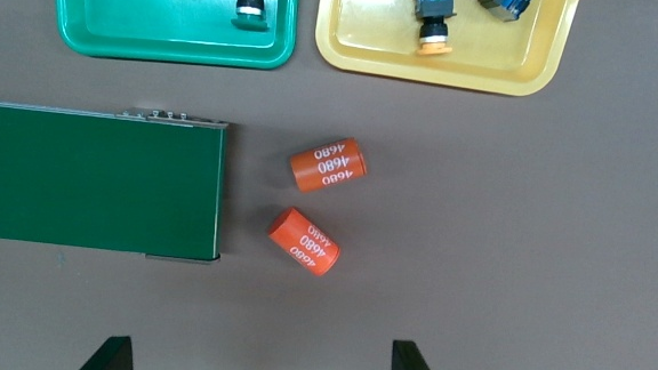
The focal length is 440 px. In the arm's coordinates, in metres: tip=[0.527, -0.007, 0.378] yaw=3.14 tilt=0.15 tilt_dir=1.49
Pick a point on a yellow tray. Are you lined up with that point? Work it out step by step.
Yellow tray: pixel (367, 33)
Spot straight below the gripper: (286, 155)
Gap right in the picture ~ 0.091 m
Gap up in the picture ~ 0.137 m
Picture right, in the arm's axes = (cos(yaw), sin(yaw)) = (cos(3.14), sin(3.14)) = (-1.000, 0.002)
Picture up, in the arm's axes = (-sin(yaw), cos(yaw)) = (-0.002, -1.000)
Move = gap right * picture right + gap up * picture up = 0.091 * (-1.000, 0.002) + 0.137 * (-0.002, -1.000) = (-0.091, -0.137) m
Goal = tip + move = (0.527, -0.007) + (-0.091, -0.137) = (0.436, -0.144) m
Distance to move = sqrt((-0.091)**2 + (-0.137)**2) = 0.164 m
Lined up (within 0.02 m)? 0.164 >= 0.02, so no
